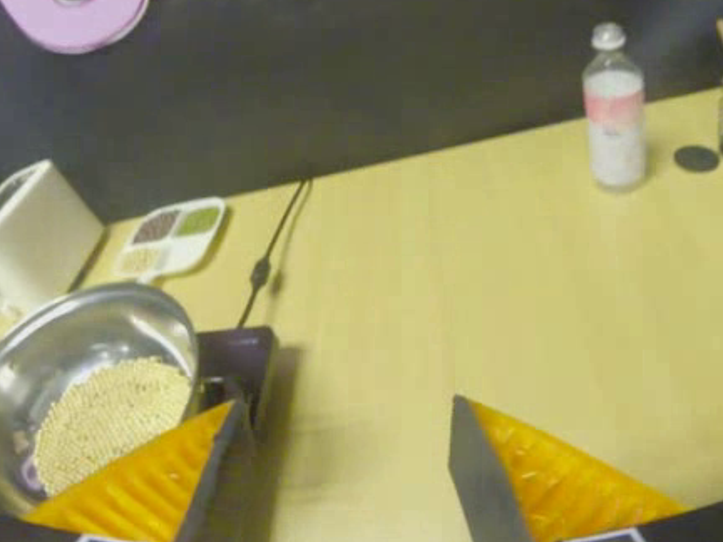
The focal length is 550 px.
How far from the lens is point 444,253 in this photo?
1.801 feet

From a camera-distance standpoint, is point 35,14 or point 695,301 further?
point 35,14

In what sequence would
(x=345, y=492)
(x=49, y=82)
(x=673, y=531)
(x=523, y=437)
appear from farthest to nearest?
(x=49, y=82)
(x=345, y=492)
(x=523, y=437)
(x=673, y=531)

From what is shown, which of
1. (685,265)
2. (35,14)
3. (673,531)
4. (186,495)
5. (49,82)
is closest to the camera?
(673,531)

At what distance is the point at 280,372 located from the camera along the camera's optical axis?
0.49 meters

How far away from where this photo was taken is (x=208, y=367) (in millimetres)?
435

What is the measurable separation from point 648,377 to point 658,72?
0.47 meters

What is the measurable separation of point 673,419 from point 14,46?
844 millimetres

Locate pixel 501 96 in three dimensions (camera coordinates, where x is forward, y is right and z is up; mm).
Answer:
(623, 177, 243)

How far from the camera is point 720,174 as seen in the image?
50.0cm

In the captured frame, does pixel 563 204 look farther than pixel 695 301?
Yes

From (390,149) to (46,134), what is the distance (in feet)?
1.59

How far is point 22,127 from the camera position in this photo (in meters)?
0.62

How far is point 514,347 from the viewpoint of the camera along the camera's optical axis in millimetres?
438

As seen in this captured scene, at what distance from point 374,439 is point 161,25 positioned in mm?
554

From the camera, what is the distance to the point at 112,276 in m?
0.67

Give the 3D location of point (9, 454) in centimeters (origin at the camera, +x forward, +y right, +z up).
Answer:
(37.3, -30.0, -19.6)

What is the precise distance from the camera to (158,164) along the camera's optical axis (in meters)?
0.70

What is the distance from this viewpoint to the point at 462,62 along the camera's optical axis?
588mm

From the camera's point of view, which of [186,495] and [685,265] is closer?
[186,495]

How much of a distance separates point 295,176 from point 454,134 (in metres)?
0.23

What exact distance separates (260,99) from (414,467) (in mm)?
506

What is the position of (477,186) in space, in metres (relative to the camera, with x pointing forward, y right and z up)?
(0.616, 0.138, 0.110)
